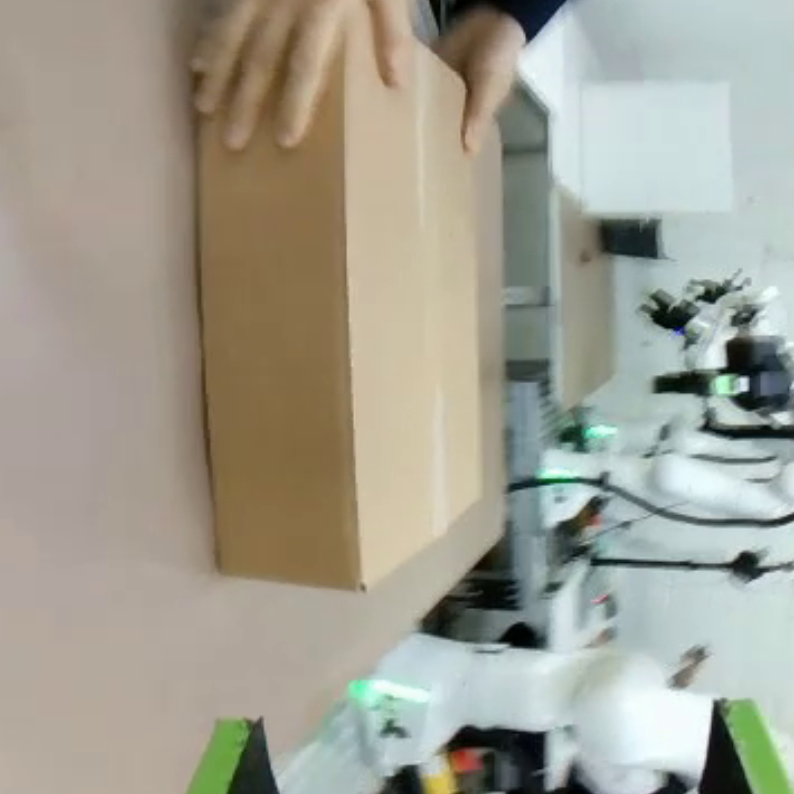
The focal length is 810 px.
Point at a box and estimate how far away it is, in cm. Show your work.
Pixel: (336, 240)
Edge pixels: (333, 69), (346, 587)
Span in pixels = sqrt((346 - 333)**2 + (587 - 69)**2) = 518 px
Actual span ~ 29.8 cm
Distance from the camera = focal length * actual span / span in pixels = 810 * 29.8 / 518 = 46.6 cm
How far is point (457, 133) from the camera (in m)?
0.582
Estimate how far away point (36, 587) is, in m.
0.357
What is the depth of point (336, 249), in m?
0.430
